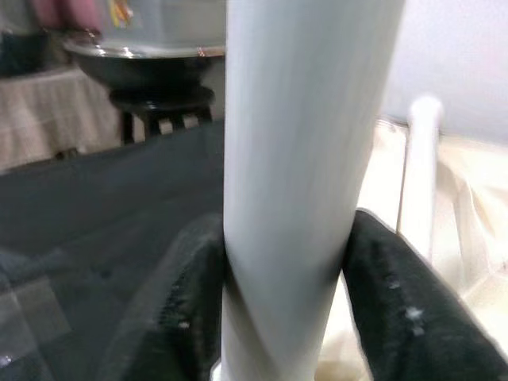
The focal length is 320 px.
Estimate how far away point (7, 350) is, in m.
0.189
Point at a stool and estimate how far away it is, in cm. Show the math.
Position in the image: (168, 109)
Endpoints: (120, 117), (213, 93)
Apparent span = sqrt((213 - 120)^2 + (117 - 93)^2) = 96 px
Actual span ≈ 24.3 cm
Depth = focal length * actual span / apparent span = 320 * 24.3 / 96 = 81.0 cm
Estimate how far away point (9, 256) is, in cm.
25.3
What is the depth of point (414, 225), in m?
0.258
